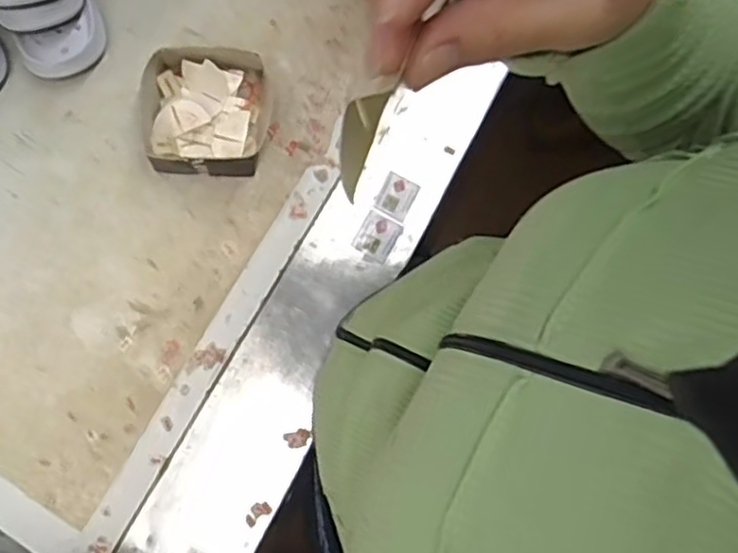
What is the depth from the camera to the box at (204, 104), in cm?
57.6
